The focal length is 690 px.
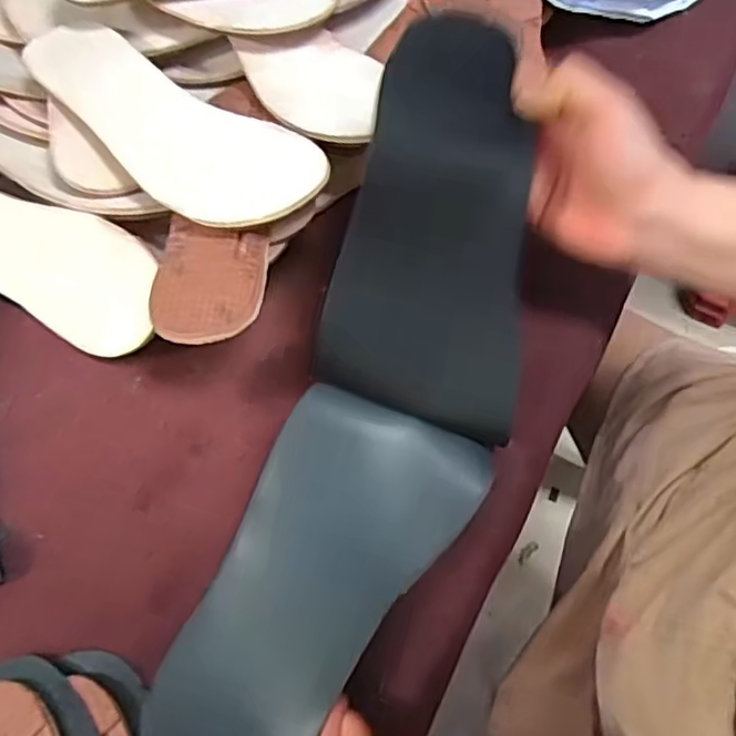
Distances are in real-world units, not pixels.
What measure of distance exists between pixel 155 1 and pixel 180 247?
0.182m

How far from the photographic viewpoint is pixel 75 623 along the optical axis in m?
0.373

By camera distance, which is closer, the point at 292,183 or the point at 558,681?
the point at 292,183

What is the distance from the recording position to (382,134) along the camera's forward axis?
0.348 metres

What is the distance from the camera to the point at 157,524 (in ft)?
1.302

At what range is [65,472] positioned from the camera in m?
0.410

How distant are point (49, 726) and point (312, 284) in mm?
282

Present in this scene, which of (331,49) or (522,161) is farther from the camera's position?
(331,49)

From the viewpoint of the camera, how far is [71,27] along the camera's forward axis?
0.455m

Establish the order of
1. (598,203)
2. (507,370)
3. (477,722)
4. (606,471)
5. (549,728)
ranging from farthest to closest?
(477,722) → (606,471) → (549,728) → (507,370) → (598,203)

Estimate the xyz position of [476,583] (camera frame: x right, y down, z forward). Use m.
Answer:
(0.059, 0.117, 0.374)

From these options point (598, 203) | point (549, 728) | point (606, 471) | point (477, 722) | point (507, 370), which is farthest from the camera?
point (477, 722)

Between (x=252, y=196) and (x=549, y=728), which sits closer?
(x=252, y=196)

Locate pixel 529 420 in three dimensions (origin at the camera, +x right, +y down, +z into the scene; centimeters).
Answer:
(9.3, 3.0, 39.7)

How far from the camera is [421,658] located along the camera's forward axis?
357 millimetres

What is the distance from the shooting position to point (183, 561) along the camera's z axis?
388mm

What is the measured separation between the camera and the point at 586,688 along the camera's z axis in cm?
45.1

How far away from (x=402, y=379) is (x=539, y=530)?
0.753m

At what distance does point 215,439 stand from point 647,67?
402 millimetres

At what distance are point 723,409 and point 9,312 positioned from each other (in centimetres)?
48.0

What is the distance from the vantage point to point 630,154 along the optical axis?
0.339 meters

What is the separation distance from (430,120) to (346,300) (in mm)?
101

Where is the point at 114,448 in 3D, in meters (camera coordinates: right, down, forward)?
(-0.152, 0.048, 0.414)
